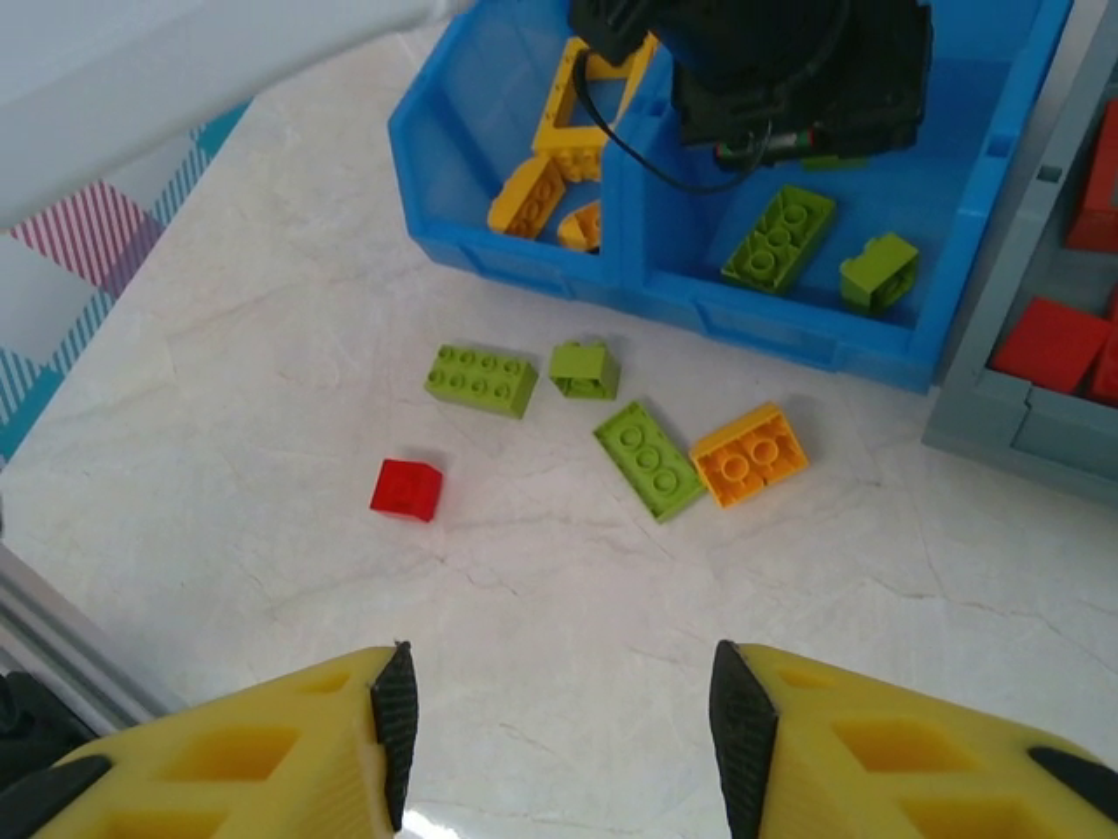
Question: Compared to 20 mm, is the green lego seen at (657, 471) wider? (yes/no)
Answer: yes

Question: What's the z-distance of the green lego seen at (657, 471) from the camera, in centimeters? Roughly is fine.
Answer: 36 cm

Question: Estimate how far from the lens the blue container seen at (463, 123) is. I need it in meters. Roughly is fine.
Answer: 0.42 m

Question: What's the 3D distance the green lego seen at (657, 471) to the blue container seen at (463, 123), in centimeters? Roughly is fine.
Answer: 25 cm

